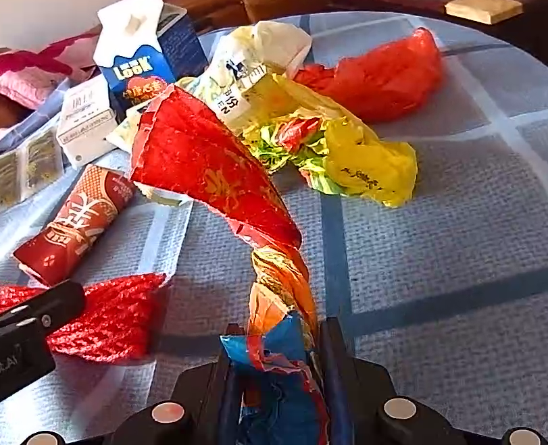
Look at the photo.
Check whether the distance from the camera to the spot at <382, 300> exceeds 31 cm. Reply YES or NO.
NO
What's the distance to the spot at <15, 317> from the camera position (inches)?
About 5 in.
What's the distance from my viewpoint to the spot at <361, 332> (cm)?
It's about 15 cm away.
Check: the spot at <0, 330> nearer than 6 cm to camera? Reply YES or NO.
NO
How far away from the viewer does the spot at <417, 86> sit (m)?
0.23 m from the camera.
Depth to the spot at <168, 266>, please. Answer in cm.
I'd estimate 21 cm.
